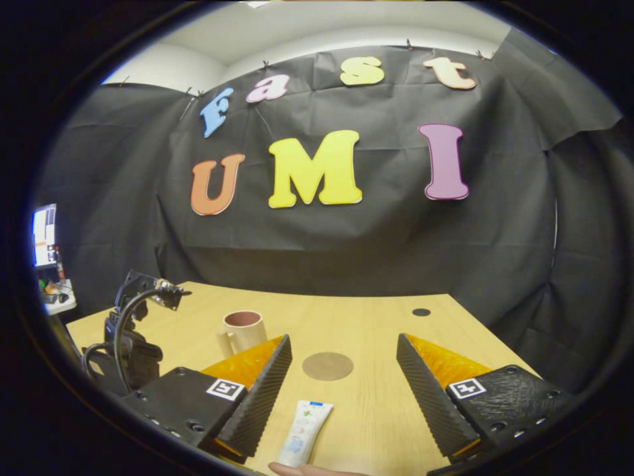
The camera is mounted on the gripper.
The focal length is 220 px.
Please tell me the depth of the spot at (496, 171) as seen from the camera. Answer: 50.0 cm
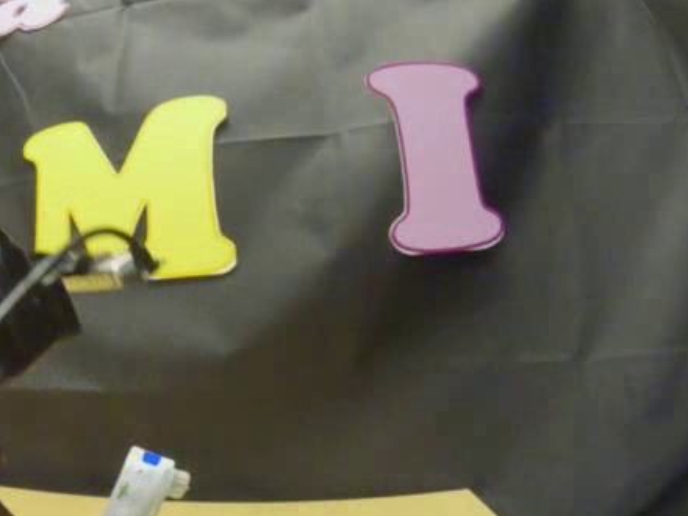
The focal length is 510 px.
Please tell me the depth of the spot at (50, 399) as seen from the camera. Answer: 64.7 cm
